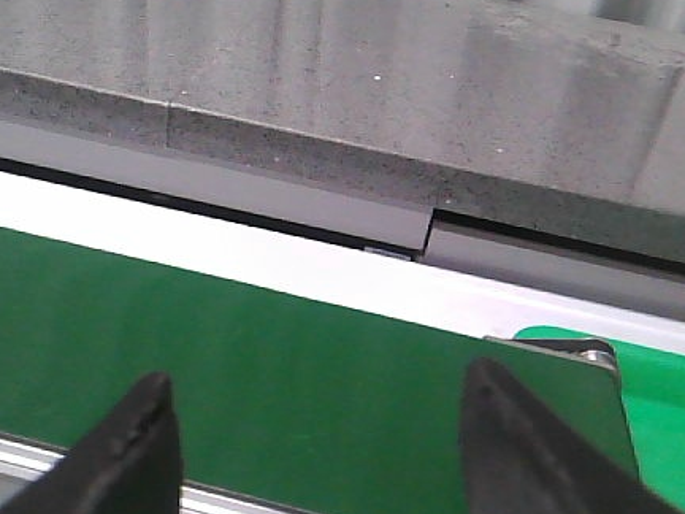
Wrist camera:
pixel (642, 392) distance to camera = 545 millimetres
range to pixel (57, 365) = 382 millimetres
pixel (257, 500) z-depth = 339 millimetres
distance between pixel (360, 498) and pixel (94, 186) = 404 millimetres
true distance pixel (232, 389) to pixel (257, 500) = 66 millimetres
